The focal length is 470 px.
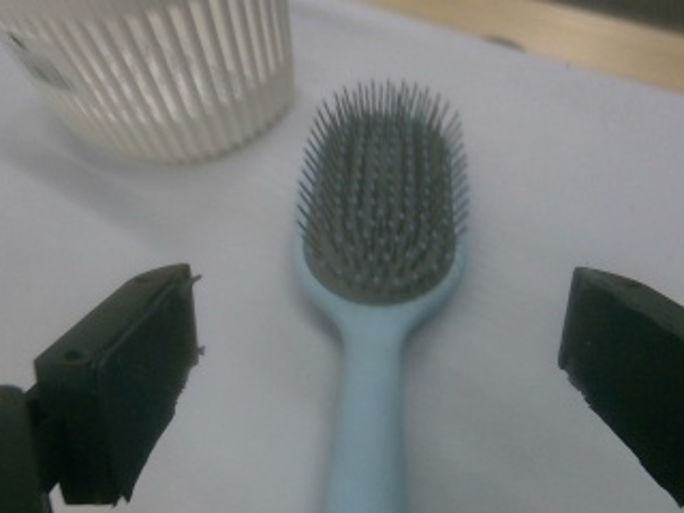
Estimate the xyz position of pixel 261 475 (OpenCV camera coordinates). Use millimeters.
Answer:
(-29, 78, 163)

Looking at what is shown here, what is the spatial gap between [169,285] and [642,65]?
0.353m

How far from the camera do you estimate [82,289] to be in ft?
0.678

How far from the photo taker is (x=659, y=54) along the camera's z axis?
1.049ft

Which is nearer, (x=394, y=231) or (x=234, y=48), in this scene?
(x=394, y=231)

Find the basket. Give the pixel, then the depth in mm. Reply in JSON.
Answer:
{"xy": [150, 73], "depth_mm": 194}

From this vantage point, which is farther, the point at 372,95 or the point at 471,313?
the point at 372,95

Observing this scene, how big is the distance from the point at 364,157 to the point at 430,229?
0.138 ft

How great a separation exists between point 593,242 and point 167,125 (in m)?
0.204

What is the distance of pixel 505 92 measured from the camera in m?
0.268

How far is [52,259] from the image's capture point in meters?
0.216

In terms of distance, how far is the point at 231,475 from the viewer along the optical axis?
0.536 ft

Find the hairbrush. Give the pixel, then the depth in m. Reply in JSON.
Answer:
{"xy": [381, 214], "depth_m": 0.178}

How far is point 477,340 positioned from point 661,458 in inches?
4.51

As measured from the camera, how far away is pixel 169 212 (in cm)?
22.8

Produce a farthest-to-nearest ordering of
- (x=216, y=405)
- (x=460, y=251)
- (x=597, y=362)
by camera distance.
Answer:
(x=460, y=251)
(x=216, y=405)
(x=597, y=362)

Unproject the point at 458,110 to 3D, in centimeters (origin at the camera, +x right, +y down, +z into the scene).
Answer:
(6.5, -8.2, 26.2)

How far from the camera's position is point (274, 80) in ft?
0.767

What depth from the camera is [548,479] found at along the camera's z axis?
0.525 ft
